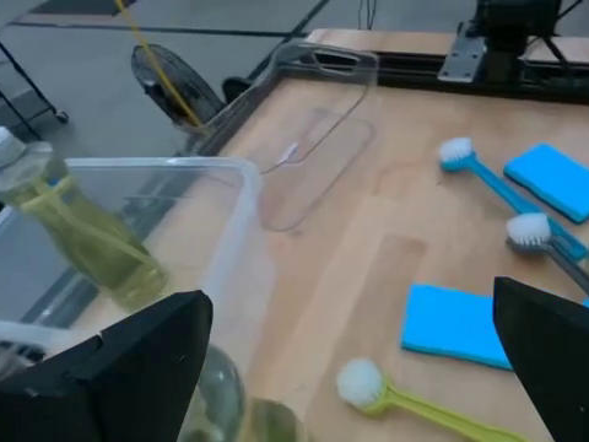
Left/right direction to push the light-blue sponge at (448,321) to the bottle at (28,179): left.
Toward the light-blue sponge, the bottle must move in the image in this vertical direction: down.
